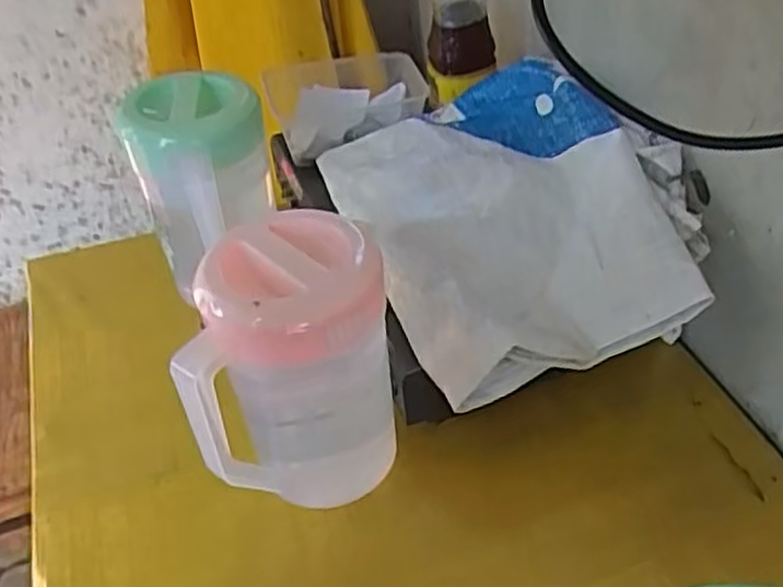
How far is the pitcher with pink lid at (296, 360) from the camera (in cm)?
61.3
